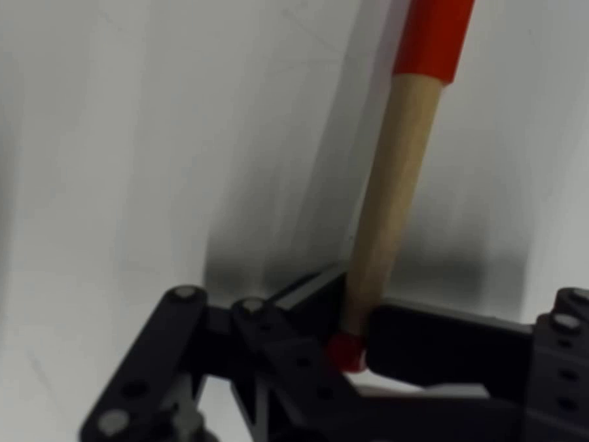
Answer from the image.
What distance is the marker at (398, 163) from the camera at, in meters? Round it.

around 0.14 meters

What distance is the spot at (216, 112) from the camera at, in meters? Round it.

around 0.15 meters

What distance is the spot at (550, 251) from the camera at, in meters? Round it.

around 0.16 meters

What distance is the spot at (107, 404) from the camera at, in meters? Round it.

around 0.09 meters

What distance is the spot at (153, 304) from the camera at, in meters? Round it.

around 0.16 meters

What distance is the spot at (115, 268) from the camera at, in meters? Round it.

around 0.15 meters

